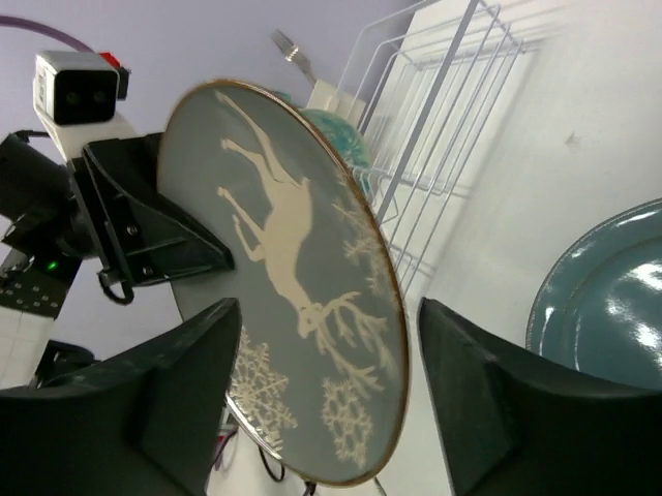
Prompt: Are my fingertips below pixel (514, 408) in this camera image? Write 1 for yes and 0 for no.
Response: 0.

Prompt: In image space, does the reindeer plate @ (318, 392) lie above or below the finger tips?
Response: Below.

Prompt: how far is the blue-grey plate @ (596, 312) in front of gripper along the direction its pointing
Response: Approx. 8.9 cm.

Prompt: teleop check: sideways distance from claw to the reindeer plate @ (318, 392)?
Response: Left by 0.5 cm.

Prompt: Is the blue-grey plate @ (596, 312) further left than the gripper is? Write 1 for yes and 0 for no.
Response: 0

